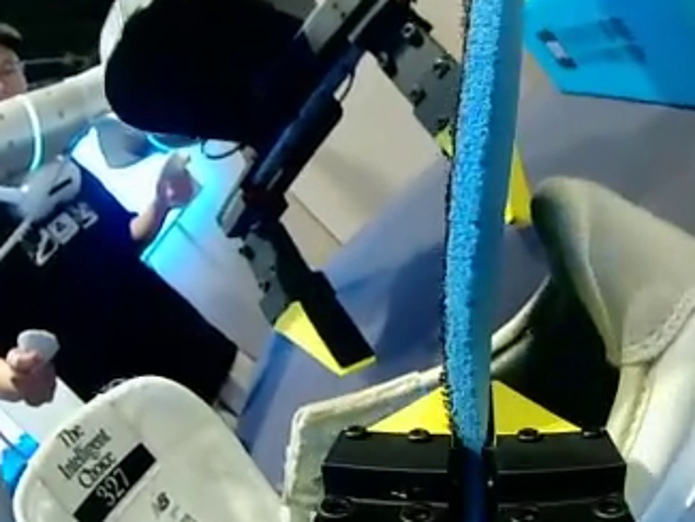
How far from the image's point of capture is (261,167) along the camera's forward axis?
218 millimetres

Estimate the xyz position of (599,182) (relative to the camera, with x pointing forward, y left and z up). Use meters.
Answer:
(0.305, -0.193, 0.060)

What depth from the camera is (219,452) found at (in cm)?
14.2

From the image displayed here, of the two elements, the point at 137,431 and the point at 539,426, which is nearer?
the point at 539,426

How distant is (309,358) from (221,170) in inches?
62.99

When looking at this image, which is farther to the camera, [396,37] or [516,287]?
[516,287]

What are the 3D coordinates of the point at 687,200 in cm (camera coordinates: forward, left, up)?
(20.7, -19.7, 3.4)

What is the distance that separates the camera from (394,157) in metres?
1.679

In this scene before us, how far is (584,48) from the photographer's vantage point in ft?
1.189

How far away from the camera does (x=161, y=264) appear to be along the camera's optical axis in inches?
80.47

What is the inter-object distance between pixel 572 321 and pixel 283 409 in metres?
0.441

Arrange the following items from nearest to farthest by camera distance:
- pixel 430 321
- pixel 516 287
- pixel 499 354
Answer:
pixel 499 354, pixel 516 287, pixel 430 321

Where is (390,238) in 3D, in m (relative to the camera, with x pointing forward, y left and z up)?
(0.674, -0.064, 0.034)

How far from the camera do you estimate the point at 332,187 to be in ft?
6.081

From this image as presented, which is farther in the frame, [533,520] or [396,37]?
[396,37]

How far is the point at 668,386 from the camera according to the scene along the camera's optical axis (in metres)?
0.079

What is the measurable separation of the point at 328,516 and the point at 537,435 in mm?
43

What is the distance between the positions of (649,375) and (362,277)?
0.559 meters

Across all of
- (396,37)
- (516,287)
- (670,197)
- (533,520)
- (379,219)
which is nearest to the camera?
(533,520)

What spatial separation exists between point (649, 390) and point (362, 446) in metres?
0.064

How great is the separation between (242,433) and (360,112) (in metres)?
1.310

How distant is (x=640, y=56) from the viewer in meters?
0.278

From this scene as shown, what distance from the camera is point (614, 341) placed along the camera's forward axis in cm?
8.7
